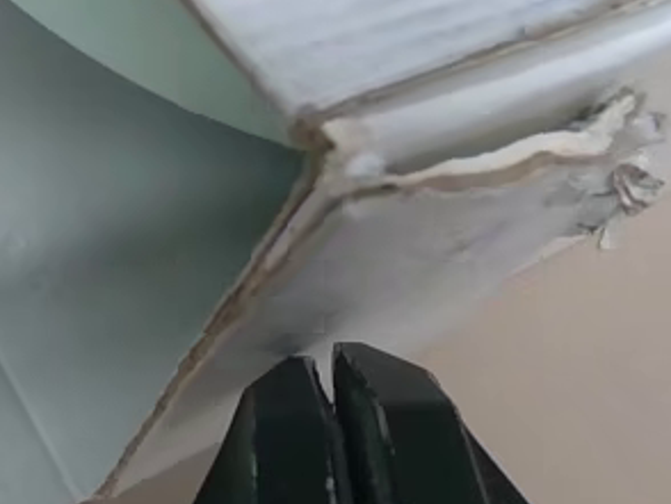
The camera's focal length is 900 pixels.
Could you estimate how far the surface at (555, 28) is from the camera? Answer: 8 cm.
Estimate the distance between the camera and the surface at (300, 85). Answer: 7 cm.
Would you say the surface at (245, 290) is behind the surface at (65, 220), depth-wise, from the camera's view? Answer yes or no. Answer: No.
Between the surface at (62, 413) and the surface at (65, 220), how far is it? Answer: 3 cm.
Determine whether the surface at (62, 413) is located at a distance greater than 9 cm from the camera. Answer yes or no. Answer: Yes.
which is deeper the surface at (466, 131) or the surface at (115, 304) Answer: The surface at (115, 304).
